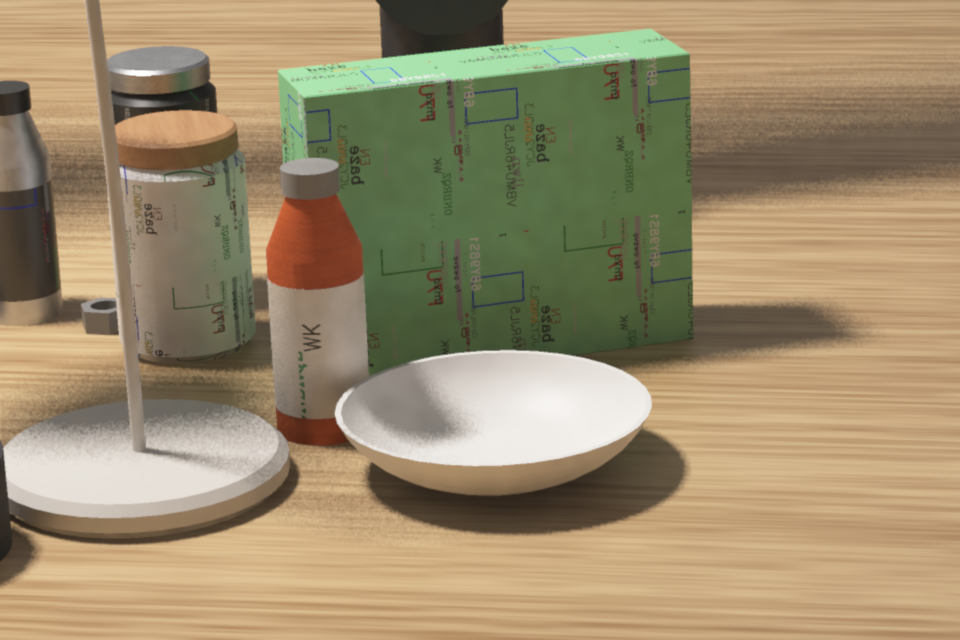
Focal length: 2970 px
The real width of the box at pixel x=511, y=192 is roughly 0.6 ft.
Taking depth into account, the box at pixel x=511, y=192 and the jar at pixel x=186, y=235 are 0.6 ft apart.
